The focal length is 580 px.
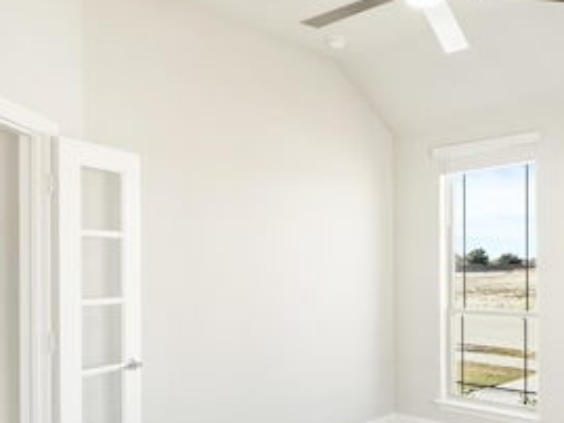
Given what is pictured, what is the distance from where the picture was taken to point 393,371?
516 centimetres

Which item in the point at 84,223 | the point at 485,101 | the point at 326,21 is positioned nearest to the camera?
the point at 326,21

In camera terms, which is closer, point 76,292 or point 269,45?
point 76,292

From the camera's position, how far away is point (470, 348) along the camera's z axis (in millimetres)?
4756

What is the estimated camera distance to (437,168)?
4.93m

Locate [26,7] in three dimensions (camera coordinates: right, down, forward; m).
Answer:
(-1.12, -0.94, 3.17)

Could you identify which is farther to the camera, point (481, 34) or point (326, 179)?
point (326, 179)

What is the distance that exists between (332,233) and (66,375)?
2.27m

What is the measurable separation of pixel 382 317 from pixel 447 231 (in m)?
0.98

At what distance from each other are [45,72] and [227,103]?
123 centimetres

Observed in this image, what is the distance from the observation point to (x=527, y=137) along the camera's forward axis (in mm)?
4176

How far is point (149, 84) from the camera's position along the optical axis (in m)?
3.91

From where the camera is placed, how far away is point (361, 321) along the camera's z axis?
196 inches

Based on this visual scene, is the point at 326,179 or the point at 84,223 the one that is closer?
the point at 84,223

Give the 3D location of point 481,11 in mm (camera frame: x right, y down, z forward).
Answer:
(1341, -1348, 3774)

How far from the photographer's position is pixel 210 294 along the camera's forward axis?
4.09 metres

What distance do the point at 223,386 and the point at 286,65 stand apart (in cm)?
238

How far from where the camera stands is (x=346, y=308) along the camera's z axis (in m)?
4.89

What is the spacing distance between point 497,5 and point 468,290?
7.65 feet

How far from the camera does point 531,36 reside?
375 cm

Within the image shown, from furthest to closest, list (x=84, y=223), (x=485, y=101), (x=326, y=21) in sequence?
1. (x=485, y=101)
2. (x=84, y=223)
3. (x=326, y=21)

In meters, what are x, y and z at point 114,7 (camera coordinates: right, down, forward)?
(-0.89, -1.16, 3.78)

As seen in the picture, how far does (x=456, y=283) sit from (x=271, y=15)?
2.58 meters
